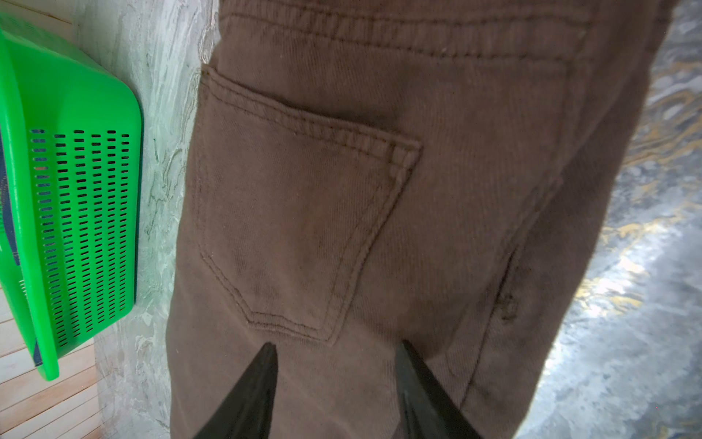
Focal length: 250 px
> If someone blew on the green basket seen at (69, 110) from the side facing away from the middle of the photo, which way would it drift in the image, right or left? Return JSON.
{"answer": "right"}
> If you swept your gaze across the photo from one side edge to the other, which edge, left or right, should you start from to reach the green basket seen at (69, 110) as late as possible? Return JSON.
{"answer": "right"}
